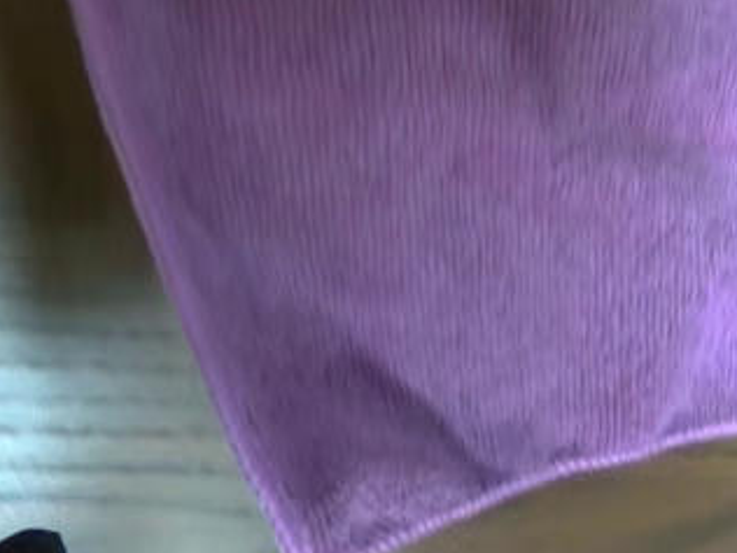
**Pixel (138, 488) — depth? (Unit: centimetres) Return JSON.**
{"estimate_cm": 16.0}

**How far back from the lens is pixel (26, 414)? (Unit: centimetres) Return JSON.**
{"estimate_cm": 15.0}

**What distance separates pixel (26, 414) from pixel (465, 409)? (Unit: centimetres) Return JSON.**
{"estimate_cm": 9.2}

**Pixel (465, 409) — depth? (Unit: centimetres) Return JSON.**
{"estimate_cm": 17.5}

